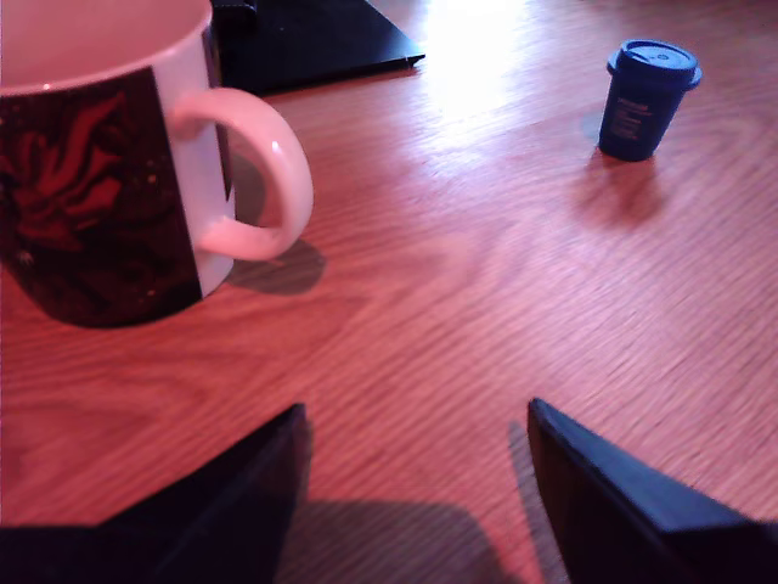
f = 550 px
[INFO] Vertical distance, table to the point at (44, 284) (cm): 2.1
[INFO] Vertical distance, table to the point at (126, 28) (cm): 6.4
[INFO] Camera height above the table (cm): 13.0
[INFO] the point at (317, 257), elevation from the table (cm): 0.0
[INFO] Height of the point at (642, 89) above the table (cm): 3.4
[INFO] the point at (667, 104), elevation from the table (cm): 2.8
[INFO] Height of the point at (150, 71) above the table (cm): 7.6
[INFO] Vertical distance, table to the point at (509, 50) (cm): 0.0
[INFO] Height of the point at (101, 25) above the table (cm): 6.4
